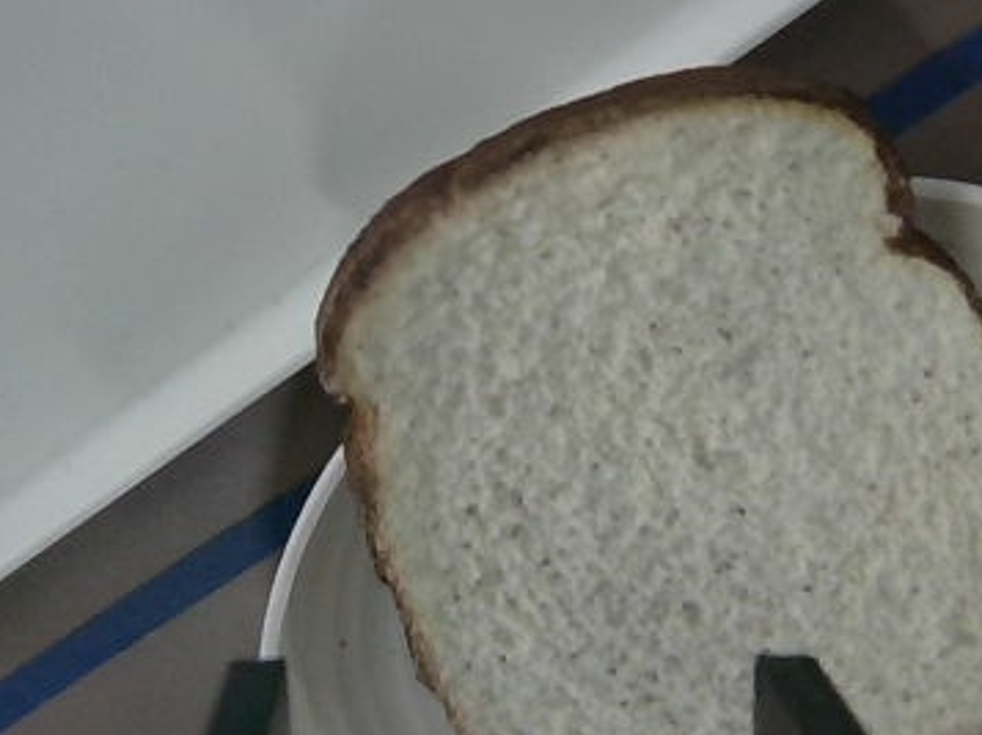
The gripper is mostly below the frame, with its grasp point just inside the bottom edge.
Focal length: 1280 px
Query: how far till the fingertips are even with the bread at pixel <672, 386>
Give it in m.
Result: 0.038 metres
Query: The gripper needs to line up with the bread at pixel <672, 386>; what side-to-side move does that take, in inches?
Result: 1.0 inches right
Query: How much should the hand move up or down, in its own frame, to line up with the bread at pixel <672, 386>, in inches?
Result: 1.4 inches up
